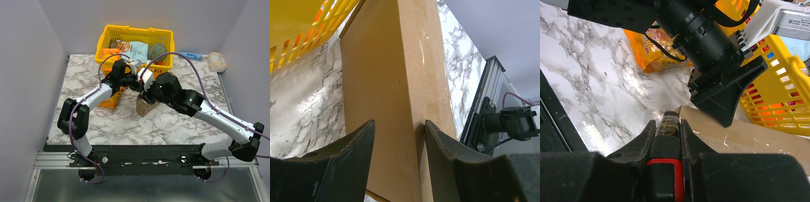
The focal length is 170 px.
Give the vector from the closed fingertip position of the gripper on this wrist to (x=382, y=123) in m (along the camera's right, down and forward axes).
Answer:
(-0.019, 0.003, 0.029)

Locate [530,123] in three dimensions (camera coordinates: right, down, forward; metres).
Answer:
(0.305, 0.051, 0.399)

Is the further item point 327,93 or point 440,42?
point 327,93

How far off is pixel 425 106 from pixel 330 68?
0.217 metres

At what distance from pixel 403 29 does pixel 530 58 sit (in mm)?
677

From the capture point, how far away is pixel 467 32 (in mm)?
646

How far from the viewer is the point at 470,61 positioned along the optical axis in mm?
578

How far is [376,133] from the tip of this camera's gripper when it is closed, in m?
0.051

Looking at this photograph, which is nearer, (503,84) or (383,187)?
(383,187)

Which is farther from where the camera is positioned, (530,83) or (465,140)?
(530,83)

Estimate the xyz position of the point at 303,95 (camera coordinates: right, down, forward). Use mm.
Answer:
(-163, -13, 259)

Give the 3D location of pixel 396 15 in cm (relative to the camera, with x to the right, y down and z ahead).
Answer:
(-0.9, -8.4, 15.8)

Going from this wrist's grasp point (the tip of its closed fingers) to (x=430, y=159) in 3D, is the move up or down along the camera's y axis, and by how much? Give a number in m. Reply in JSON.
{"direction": "down", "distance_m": 0.018}

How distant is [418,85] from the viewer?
15.2cm

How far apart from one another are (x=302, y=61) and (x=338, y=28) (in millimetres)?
97

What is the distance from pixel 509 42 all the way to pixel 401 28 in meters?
0.626

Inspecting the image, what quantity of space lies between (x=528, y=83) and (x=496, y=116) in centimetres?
36.0

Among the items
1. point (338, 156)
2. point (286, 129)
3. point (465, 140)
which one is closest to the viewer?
point (338, 156)

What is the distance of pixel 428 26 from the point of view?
179mm

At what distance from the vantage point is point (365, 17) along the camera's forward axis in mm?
210

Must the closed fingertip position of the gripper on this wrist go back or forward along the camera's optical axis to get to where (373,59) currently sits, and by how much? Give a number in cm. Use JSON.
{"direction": "forward", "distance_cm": 4.6}

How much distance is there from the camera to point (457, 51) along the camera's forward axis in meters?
0.539

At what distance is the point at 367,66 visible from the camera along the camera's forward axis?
8.29 inches

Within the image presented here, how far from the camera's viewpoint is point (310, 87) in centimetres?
26.7

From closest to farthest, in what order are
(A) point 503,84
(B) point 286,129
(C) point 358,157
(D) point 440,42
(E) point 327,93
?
(C) point 358,157 < (D) point 440,42 < (B) point 286,129 < (E) point 327,93 < (A) point 503,84

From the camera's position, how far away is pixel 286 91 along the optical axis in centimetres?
24.7

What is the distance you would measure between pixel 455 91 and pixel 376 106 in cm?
35.6
